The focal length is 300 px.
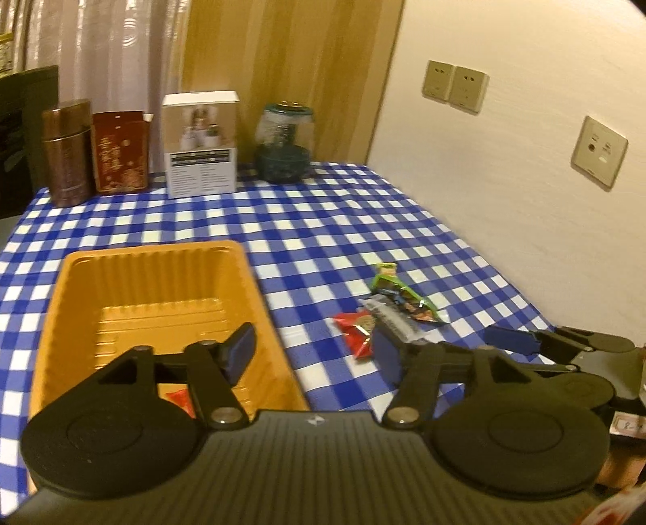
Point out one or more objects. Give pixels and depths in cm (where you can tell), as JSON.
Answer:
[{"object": "red box", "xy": [119, 151], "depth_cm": 45.0}, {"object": "white box", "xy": [200, 143], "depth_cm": 48.3}, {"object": "dark glass jar", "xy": [284, 141]}, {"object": "orange plastic tray", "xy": [153, 278], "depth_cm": 30.9}, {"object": "brown canister", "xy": [67, 153], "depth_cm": 38.7}]

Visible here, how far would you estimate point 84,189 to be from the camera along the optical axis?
44.9 centimetres

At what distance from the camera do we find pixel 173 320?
1.014 ft

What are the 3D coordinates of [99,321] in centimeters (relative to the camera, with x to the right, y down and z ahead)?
(-24.5, 7.5, 27.3)

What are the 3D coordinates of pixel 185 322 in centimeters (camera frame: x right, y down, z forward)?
(-14.5, 7.5, 31.2)

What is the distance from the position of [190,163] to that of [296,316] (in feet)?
1.143

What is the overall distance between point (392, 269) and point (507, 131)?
34.0 cm

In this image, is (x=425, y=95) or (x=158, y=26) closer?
(x=425, y=95)

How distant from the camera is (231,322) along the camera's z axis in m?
0.313

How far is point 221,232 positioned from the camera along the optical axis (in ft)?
1.506

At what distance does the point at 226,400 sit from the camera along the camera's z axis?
0.215 feet

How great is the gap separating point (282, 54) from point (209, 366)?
2.208 feet

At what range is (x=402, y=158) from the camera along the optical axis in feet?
2.302

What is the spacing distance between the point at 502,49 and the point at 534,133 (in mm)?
181

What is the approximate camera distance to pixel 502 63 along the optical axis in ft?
1.293

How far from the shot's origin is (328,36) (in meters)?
0.562

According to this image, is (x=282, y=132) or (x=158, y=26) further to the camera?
(x=158, y=26)
